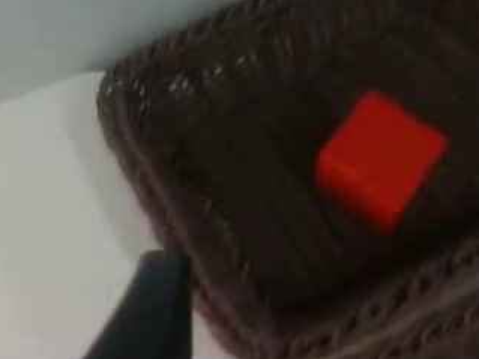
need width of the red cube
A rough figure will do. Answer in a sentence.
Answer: From the image, the width of the red cube is estimated at 5 centimeters.
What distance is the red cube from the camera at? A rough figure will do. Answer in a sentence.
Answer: In this image, the depth of the red cube is roughly 47 centimeters.
